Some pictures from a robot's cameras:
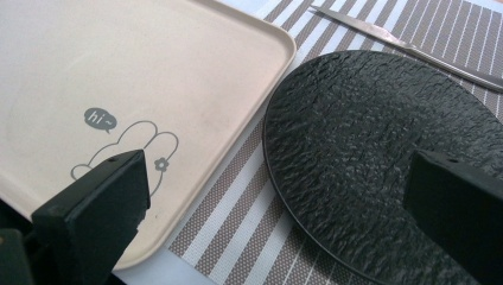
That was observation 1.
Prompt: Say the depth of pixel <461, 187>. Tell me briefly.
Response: 2.7 in or so.

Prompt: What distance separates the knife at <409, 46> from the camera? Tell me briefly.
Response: 11.4 in, roughly.

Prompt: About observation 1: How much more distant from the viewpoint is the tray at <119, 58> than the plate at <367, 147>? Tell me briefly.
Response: The gap is 1.6 in.

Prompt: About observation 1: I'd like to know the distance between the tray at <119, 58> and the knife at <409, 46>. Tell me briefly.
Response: The distance is about 12.4 in.

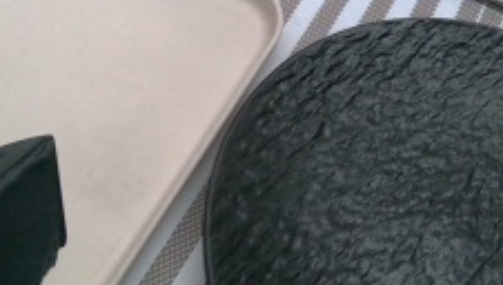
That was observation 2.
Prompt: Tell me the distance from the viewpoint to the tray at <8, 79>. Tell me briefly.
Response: The tray at <8, 79> sits about 9.3 in away.

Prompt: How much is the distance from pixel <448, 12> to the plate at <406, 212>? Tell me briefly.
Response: Roughly 5.1 in in a straight line.

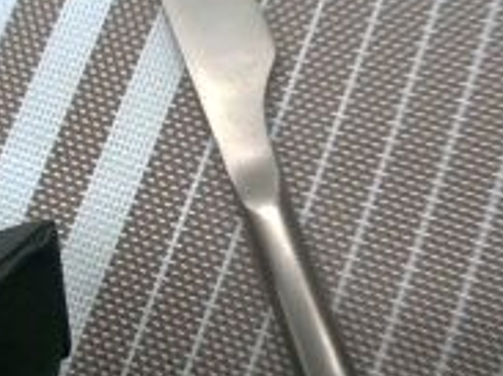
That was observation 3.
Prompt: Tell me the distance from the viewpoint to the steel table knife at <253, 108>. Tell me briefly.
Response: Looks like 5.4 in.

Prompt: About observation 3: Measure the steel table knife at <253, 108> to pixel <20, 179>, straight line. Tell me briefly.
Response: About 2.2 in.

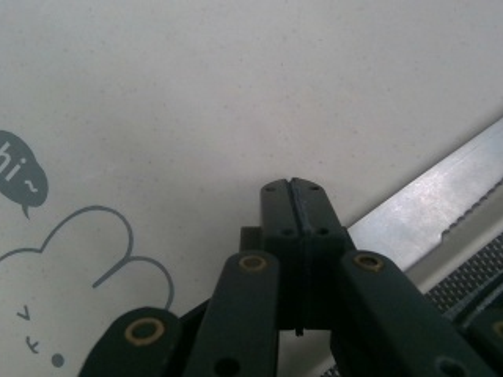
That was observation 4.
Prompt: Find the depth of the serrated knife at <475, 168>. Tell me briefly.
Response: About 4.2 in from the camera.

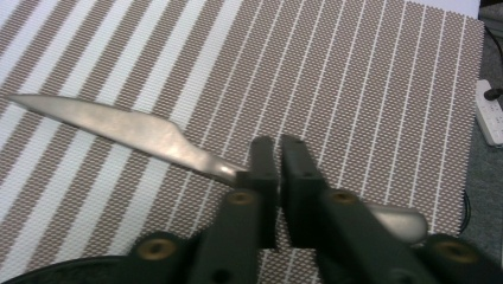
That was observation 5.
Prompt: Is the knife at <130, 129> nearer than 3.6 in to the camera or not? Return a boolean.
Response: false

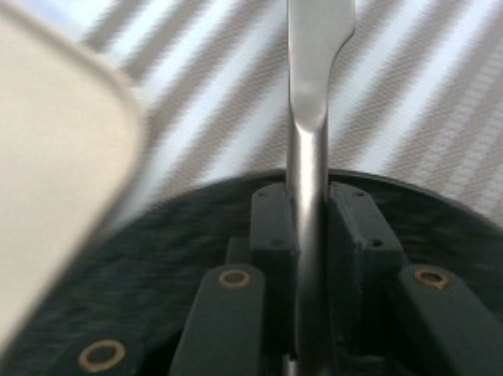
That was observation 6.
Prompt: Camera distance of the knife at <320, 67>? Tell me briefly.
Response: 4.1 in or so.

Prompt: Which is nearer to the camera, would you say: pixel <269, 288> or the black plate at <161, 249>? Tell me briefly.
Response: Pixel <269, 288> is the nearer one.

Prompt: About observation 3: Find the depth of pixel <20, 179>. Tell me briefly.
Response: It's roughly 5.6 in from the lens.

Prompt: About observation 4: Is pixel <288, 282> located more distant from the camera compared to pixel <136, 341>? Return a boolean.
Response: true

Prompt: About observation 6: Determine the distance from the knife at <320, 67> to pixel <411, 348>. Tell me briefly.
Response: ~2.8 in

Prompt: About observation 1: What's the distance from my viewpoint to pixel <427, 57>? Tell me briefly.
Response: Roughly 11.2 in from the viewpoint.

